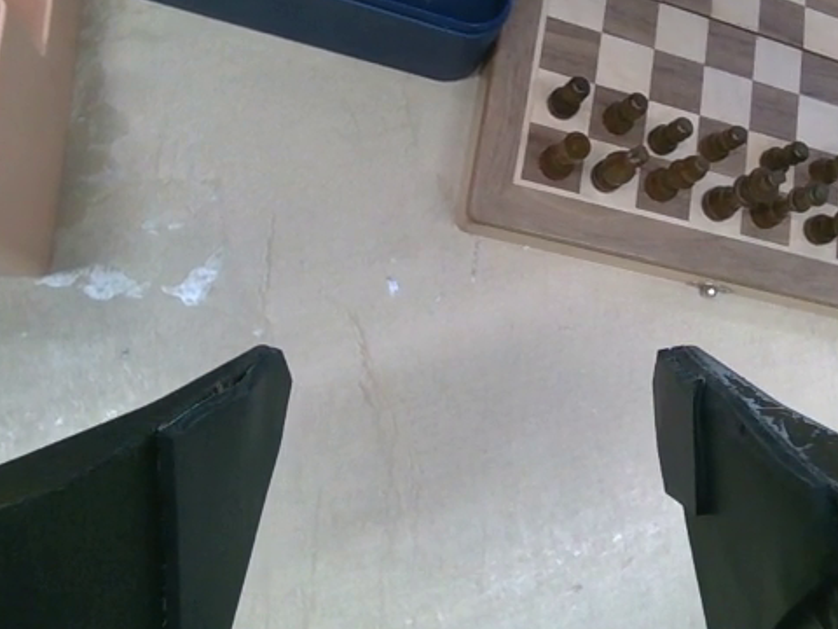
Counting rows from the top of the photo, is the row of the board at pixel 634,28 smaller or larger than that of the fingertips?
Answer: The row number is smaller for the board at pixel 634,28.
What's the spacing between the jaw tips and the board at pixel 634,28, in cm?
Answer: Something like 29.4 centimeters.
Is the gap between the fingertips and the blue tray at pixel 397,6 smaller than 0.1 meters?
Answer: no
